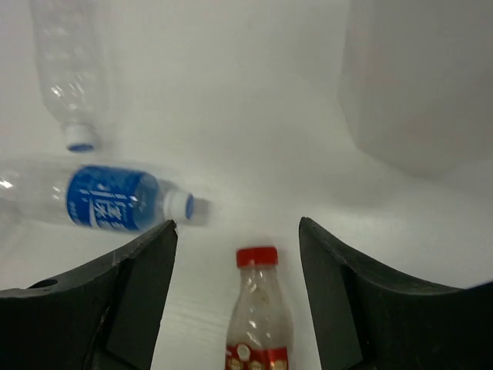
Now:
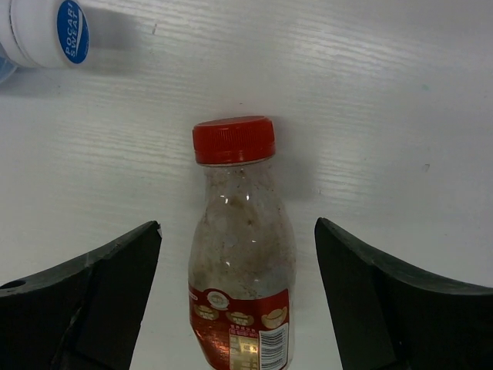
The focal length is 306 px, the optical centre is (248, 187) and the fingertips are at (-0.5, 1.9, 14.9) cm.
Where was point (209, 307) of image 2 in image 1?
[237, 360]
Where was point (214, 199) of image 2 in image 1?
[245, 286]
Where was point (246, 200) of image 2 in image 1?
[262, 286]
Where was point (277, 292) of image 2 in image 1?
[280, 347]
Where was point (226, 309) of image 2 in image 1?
[248, 360]
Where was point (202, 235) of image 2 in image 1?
[237, 309]
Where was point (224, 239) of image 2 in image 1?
[249, 308]
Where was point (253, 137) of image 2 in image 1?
[265, 253]
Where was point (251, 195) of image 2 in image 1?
[264, 284]
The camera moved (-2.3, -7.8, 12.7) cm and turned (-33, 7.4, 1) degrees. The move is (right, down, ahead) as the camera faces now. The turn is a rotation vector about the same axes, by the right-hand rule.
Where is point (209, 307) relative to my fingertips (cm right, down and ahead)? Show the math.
Match in image 1: (237, 360)
Lens distortion: small
With the camera's turn undone = (237, 360) rotated by (33, -7.4, -1) degrees = (201, 169)
Parallax in y = 169 - 307 = -138 px
Pixels from centre = 169 - 187 = -18 px
Depth = (focal length * move down - pixels from centre * move ahead) / parallax = (306 * (-7.8) - (-18) * 12.7) / (-138) = (-2386.8 - (-228.6)) / (-138) = -2158.2 / (-138) = 15.6 cm
Right of the camera = (x - centre x) * depth / focal length = (209 - 248) * 15.6 / 306 = -2.0 cm
Down from the camera = (y - centre y) * depth / focal length = (307 - 187) * 15.6 / 306 = 6.1 cm
From the fingertips = (right, down, depth) - fingertips = (-2.0, 6.1, 15.6) - (-0.5, 1.9, 14.9) = (-1.5, 4.2, 0.7) cm
Would the fingertips close on that exact spot? no
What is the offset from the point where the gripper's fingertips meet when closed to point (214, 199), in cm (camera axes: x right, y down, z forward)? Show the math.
Match in image 1: (245, 286)
Lens distortion: small
With the camera's turn undone = (245, 286) rotated by (33, -7.4, -1) degrees = (205, 105)
Parallax in y = 105 - 199 = -94 px
Pixels from centre = 105 - 187 = -82 px
Depth = (focal length * move down - pixels from centre * move ahead) / parallax = (306 * (-7.8) - (-82) * 12.7) / (-94) = (-2386.8 - (-1041.4)) / (-94) = -1345.4 / (-94) = 14.3 cm
Right of the camera = (x - centre x) * depth / focal length = (214 - 248) * 14.3 / 306 = -1.6 cm
Down from the camera = (y - centre y) * depth / focal length = (199 - 187) * 14.3 / 306 = 0.6 cm
From the fingertips = (right, down, depth) - fingertips = (-1.6, 0.6, 14.3) - (-0.5, 1.9, 14.9) = (-1.1, -1.3, -0.6) cm
Would the fingertips close on that exact spot? maybe
